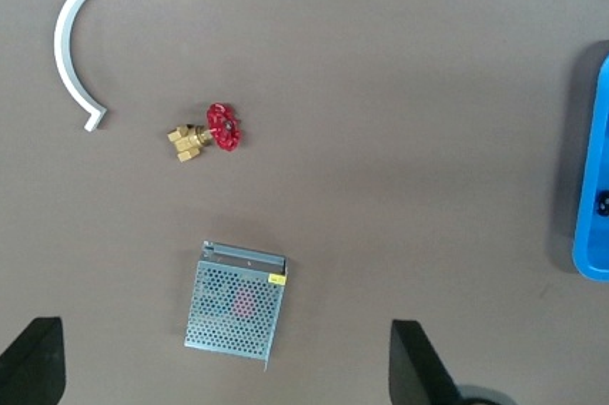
Q: Where does the red valve handle sit, left or right, with respect to the gripper?
A: Left.
Q: Compute the distance along the gripper's forward axis from the finger tips to the red valve handle.
A: About 413 mm.
